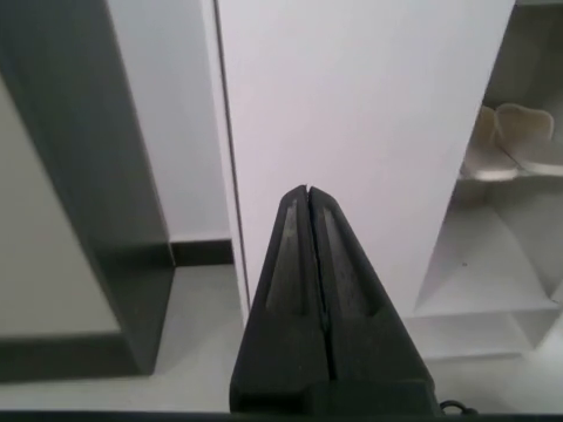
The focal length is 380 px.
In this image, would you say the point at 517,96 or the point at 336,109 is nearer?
the point at 336,109

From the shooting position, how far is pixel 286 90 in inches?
14.88

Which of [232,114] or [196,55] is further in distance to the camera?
[196,55]

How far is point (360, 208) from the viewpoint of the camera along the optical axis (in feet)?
1.580

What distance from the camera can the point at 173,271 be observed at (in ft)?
2.961

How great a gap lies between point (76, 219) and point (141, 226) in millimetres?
230

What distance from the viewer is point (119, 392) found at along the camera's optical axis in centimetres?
69.4

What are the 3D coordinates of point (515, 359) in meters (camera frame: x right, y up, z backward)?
(0.455, -0.289, -0.743)

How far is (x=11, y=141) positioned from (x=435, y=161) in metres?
0.462

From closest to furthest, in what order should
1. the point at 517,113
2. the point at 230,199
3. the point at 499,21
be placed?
the point at 499,21
the point at 230,199
the point at 517,113

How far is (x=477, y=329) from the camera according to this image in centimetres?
74.4

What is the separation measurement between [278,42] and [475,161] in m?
0.350

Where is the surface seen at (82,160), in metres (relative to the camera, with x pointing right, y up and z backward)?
(-0.258, 0.066, -0.493)

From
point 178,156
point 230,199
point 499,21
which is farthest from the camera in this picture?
point 178,156

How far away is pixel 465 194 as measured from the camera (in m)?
0.848

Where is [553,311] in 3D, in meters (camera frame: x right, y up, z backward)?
(0.470, -0.174, -0.663)

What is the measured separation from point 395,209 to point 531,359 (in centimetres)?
51.5

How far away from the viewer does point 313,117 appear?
399mm

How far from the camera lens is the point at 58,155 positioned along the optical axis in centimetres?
43.3

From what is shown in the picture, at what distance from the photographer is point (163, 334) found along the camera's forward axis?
788 mm

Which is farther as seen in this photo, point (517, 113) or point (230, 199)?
point (517, 113)

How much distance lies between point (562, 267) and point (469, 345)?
215 mm

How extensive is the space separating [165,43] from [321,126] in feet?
1.204
